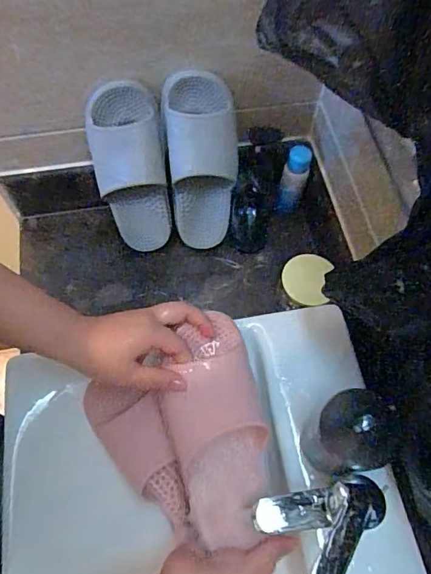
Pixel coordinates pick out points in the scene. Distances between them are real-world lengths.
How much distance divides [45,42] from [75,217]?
0.305 m

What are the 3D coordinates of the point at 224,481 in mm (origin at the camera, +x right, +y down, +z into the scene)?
(9, 207, 487)

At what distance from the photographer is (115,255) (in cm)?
79.4

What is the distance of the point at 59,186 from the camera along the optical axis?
75.0 centimetres

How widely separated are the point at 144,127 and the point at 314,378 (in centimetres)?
40.9

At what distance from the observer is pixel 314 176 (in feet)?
2.418

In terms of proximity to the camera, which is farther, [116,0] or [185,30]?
[185,30]

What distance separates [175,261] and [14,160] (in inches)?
11.61

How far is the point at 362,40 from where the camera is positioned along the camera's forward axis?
0.377m

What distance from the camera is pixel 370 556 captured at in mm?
480

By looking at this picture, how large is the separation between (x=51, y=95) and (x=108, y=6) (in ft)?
0.479

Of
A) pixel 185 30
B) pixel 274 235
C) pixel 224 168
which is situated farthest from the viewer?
pixel 274 235

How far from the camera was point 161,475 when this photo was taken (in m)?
0.547

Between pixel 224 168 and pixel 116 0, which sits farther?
pixel 224 168

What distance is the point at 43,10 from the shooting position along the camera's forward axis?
1.671ft

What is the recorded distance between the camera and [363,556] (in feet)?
1.584

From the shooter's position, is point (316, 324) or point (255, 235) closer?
point (316, 324)

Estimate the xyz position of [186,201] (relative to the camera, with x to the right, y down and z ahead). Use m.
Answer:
(-0.044, -0.131, 0.696)

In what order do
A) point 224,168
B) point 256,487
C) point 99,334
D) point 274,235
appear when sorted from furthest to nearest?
point 274,235, point 224,168, point 256,487, point 99,334

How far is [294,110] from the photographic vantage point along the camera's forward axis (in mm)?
729

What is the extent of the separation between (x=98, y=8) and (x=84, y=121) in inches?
6.09

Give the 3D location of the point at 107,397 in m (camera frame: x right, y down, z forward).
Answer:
(-0.129, 0.133, 0.547)

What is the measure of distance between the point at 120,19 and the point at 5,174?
0.996 feet
